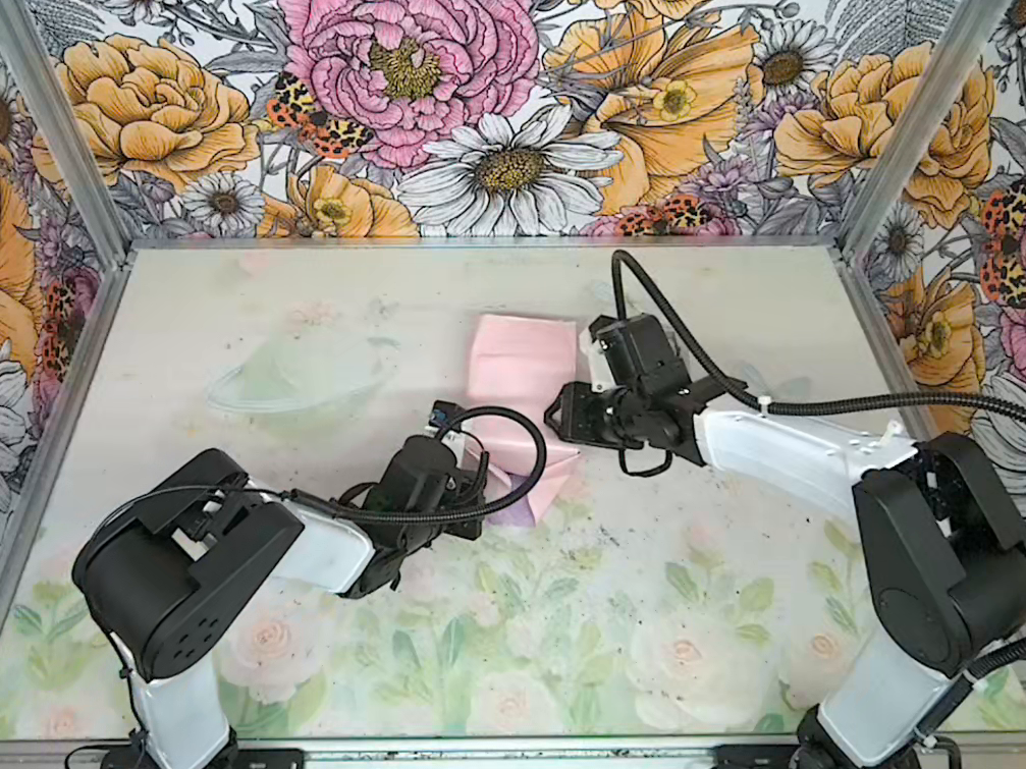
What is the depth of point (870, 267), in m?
1.26
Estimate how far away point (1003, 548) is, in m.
0.49
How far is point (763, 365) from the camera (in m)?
1.10
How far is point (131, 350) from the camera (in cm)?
112.5
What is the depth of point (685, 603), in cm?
87.6
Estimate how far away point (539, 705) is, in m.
0.81
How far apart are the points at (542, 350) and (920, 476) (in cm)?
53.7
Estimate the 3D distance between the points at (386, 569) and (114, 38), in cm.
76.9
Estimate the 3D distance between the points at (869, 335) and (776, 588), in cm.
45.5
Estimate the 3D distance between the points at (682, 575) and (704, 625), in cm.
5.7
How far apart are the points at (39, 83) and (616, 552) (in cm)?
95.8
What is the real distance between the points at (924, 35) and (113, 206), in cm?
119.8
